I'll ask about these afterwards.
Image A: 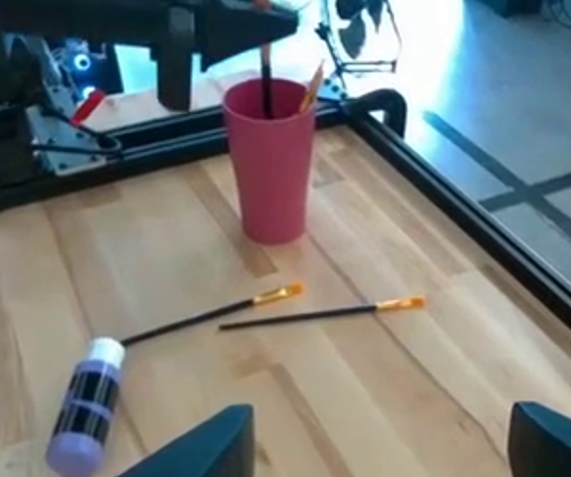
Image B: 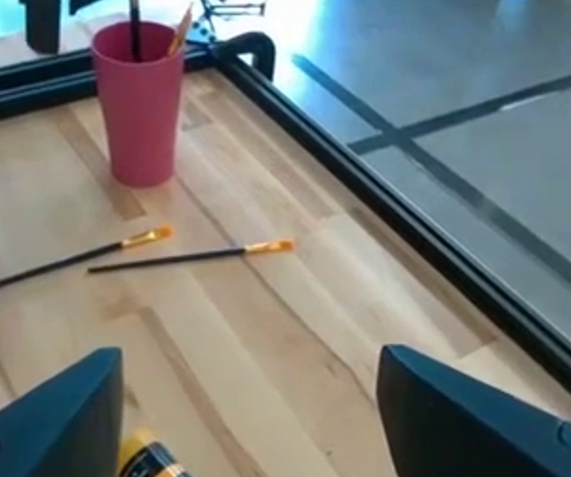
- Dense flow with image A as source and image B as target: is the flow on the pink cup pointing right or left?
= left
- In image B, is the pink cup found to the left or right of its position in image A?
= left
